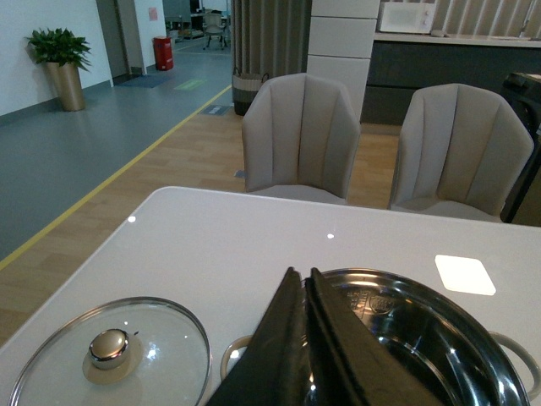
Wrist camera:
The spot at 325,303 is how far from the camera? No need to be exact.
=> 8 centimetres
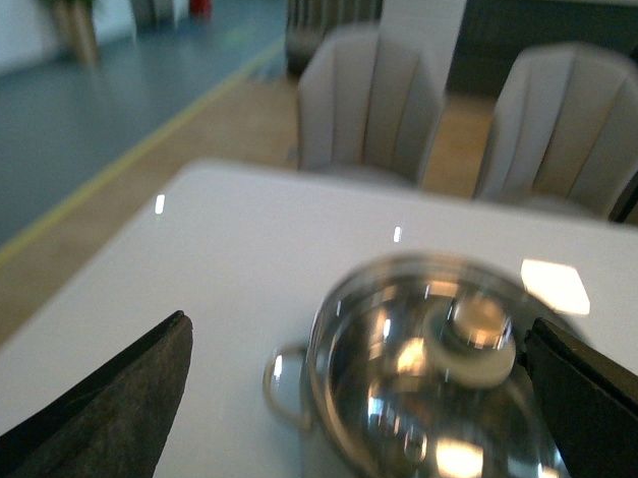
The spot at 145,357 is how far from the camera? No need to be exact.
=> 8 centimetres
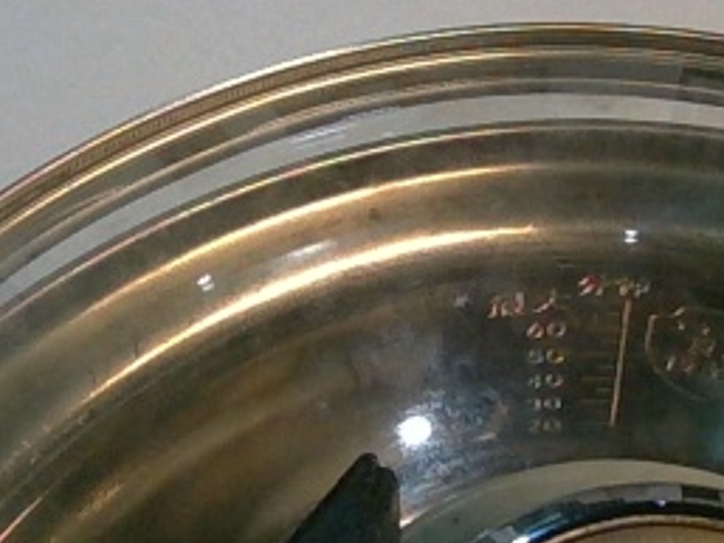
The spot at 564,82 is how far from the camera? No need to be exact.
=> 18 centimetres
